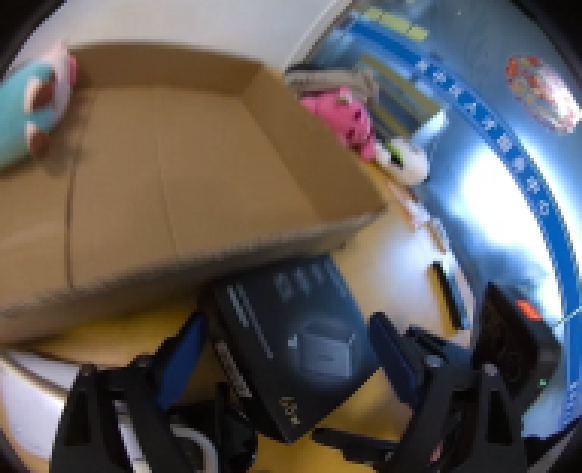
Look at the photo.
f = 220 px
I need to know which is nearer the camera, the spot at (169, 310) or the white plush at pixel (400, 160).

The spot at (169, 310).

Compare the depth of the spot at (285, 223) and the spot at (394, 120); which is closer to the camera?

The spot at (285, 223).

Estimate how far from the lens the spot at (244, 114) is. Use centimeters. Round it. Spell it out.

Thirty-one centimetres.

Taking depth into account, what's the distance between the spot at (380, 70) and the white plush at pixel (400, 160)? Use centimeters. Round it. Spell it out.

Forty-eight centimetres.

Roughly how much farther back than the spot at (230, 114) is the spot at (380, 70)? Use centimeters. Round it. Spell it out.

Thirty-two centimetres.

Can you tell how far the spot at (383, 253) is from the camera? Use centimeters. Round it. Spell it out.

Thirty-two centimetres.

